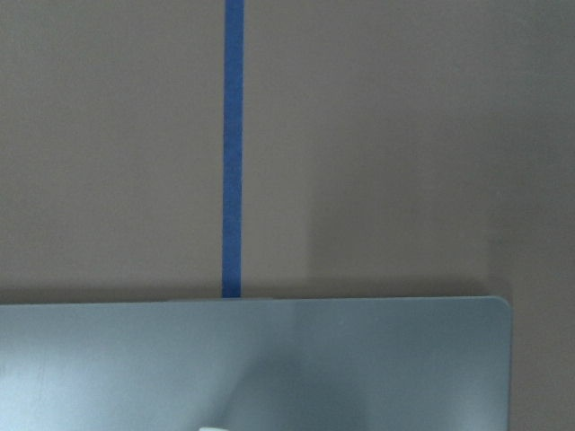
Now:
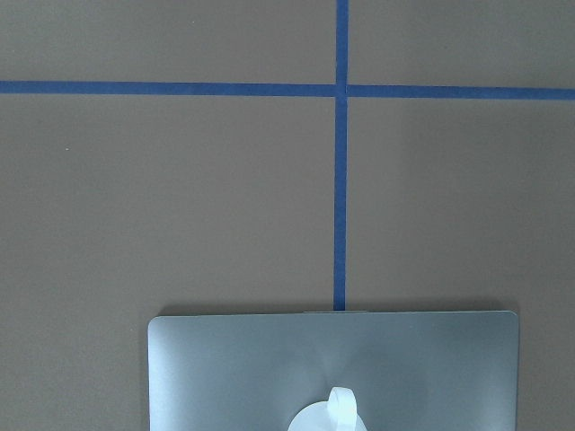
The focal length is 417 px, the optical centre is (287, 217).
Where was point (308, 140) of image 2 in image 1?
[180, 26]
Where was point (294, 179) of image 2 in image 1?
[157, 87]
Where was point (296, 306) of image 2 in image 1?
[163, 291]
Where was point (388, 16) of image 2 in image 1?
out of view
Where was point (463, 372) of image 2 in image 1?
[424, 392]
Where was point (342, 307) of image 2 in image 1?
[236, 292]
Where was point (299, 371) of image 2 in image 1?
[162, 394]
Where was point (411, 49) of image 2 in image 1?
out of view
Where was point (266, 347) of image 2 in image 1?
[106, 357]
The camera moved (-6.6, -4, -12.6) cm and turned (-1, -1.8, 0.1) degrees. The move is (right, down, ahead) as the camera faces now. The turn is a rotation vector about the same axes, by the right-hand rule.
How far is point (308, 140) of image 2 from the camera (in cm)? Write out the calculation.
In image 1: (180, 26)
Lens distortion: small
With the camera's turn undone = (180, 26) rotated by (1, 1.8, -0.1) degrees = (193, 19)
Parallax in y = 19 − 140 = -121 px
Pixels from centre = 19 − 217 = -198 px
Depth = (focal length × move down − pixels from centre × move ahead) ÷ parallax = (417 × (-4) − (-198) × (-12.6)) ÷ (-121) = (-1668 − 2494.8) ÷ (-121) = -4162.8 ÷ (-121) = 34.4 cm
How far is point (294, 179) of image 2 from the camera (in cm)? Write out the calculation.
In image 1: (157, 87)
Lens distortion: small
With the camera's turn undone = (157, 87) rotated by (1, 1.8, -0.1) degrees = (170, 80)
Parallax in x = 170 − 294 = -124 px
Pixels from centre = 170 − 287 = -117 px
Depth = (focal length × move right − pixels from centre × move ahead) ÷ parallax = (417 × (-6.6) − (-117) × (-12.6)) ÷ (-124) = (-2752.2 − 1474.2) ÷ (-124) = -4226.4 ÷ (-124) = 34.1 cm
